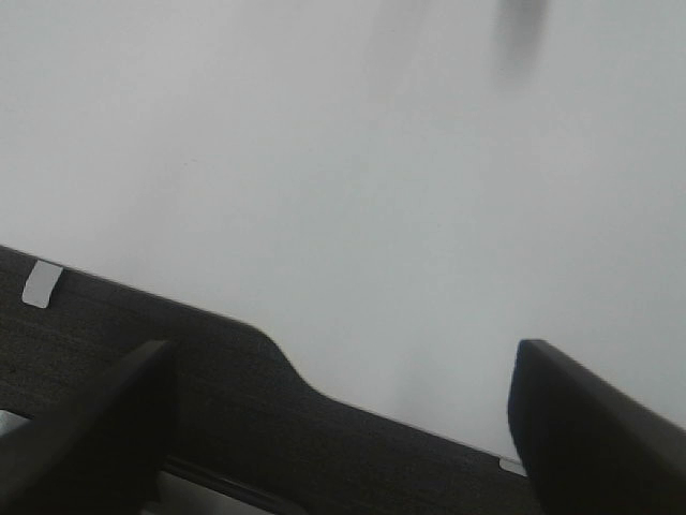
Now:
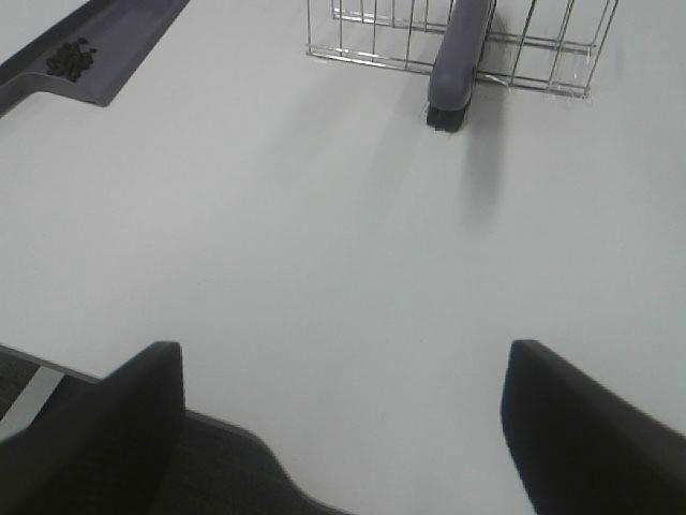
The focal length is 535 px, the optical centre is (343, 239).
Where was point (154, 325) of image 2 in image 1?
[146, 216]
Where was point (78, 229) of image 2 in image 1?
[51, 102]
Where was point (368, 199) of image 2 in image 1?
[380, 56]
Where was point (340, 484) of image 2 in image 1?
[347, 382]
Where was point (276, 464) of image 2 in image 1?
[282, 361]
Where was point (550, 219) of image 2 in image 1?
[599, 77]
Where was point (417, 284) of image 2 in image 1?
[435, 165]
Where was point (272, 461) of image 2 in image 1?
[278, 359]
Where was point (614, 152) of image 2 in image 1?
out of view
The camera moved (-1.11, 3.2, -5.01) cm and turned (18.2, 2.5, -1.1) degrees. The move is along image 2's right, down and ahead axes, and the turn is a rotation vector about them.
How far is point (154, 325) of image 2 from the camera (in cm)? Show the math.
In image 1: (146, 216)
Lens distortion: small
Without the rotation = (146, 216) rotated by (-18.2, -2.5, 1.1) degrees = (110, 387)
Shift in y = 387 - 325 = 62 px
Pixels from centre = 387 - 239 = 148 px
Depth = (focal length · move down - pixels from centre · move ahead) / shift = (535 · 3.2 - 148 · (-5.01)) / 62 = (1712 - (-741.48)) / 62 = 2453.48 / 62 = 39.6 cm
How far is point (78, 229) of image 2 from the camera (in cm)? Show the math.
In image 1: (51, 102)
Lens distortion: small
Without the rotation = (51, 102) rotated by (-18.2, -2.5, 1.1) degrees = (31, 268)
Shift in x = 31 - 78 = -47 px
Pixels from centre = 31 - 343 = -312 px
Depth = (focal length · move right - pixels from centre · move ahead) / shift = (535 · (-1.11) - (-312) · (-5.01)) / (-47) = (-593.85 - 1563.12) / (-47) = -2156.97 / (-47) = 45.9 cm
